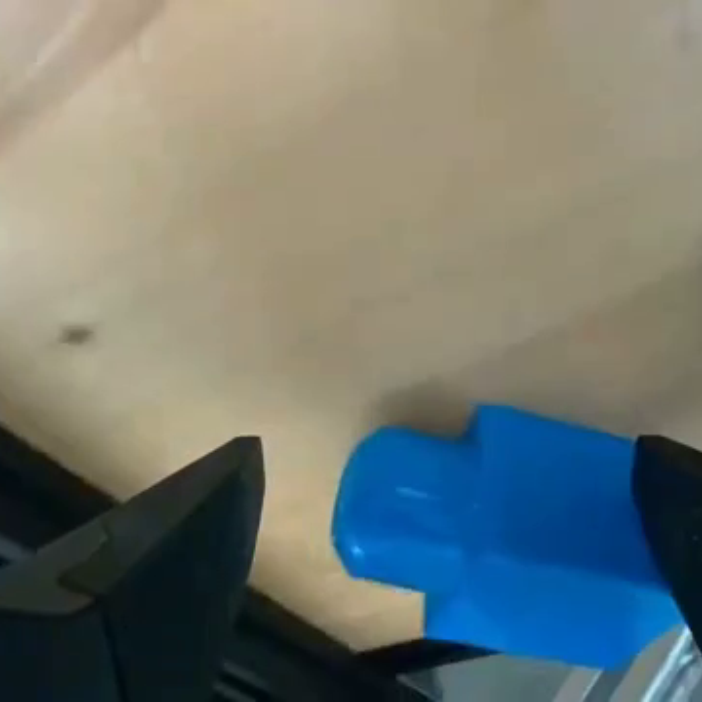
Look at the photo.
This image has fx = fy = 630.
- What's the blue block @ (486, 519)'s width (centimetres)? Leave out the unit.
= 5.1
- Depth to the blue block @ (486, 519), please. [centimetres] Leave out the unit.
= 10.0
